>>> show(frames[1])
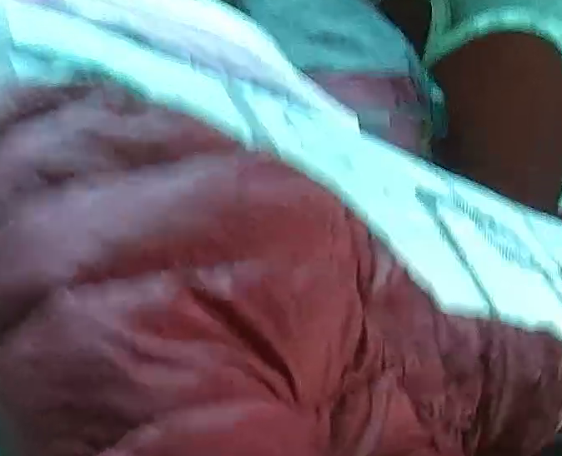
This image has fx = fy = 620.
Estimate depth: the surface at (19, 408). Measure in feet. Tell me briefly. The camera is 0.5 feet from the surface at (19, 408).
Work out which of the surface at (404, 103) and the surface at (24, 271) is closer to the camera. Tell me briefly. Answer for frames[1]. The surface at (24, 271).
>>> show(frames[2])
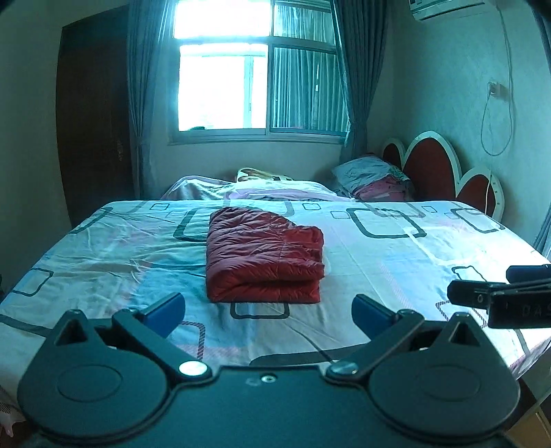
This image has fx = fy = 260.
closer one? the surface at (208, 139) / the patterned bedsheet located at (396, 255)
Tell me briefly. The patterned bedsheet located at (396, 255), it seems.
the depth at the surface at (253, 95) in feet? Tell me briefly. Depth: 6.5 feet.
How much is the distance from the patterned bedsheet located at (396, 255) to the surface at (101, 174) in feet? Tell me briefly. They're about 7.5 feet apart.
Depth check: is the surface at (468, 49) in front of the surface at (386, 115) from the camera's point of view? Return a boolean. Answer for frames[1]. false
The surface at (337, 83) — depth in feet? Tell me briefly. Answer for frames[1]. 4.6 feet.
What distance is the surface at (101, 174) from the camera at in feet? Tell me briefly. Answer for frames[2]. 6.1 feet.
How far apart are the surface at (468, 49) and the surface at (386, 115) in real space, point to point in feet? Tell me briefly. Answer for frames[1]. 1.5 feet
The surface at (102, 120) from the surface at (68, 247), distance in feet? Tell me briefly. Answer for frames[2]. About 6.3 feet, straight-line.
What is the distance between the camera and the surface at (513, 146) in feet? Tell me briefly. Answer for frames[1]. About 5.1 feet from the camera.
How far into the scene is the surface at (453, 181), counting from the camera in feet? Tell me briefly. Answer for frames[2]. 4.3 feet from the camera.
